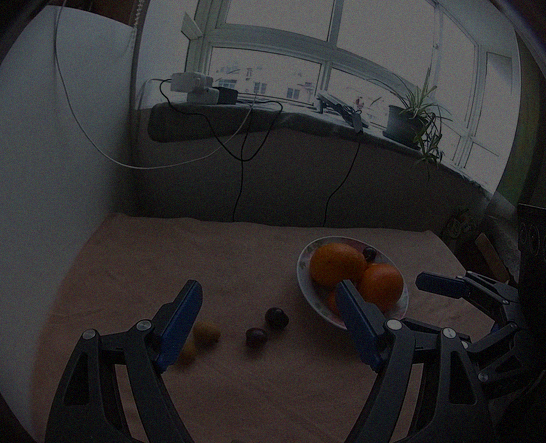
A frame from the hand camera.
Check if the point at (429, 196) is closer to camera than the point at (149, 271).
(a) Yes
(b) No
b
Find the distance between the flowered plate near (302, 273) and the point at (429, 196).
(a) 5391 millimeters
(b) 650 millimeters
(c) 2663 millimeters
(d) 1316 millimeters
b
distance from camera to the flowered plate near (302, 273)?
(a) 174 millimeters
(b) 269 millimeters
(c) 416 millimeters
b
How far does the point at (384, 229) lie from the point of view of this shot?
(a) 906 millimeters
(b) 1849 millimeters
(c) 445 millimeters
c
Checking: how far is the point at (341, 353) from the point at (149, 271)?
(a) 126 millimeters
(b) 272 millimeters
b
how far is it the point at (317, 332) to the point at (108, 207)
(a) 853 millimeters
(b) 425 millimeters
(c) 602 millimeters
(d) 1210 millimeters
b
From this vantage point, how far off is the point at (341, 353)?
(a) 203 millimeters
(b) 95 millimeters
a
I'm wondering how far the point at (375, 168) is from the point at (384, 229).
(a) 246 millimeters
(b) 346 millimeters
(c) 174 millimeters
c
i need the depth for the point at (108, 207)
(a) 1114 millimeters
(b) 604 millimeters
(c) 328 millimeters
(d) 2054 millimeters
c
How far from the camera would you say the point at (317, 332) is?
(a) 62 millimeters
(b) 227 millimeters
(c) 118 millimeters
b
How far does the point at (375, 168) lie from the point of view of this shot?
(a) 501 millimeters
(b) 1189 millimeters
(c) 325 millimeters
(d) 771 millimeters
a
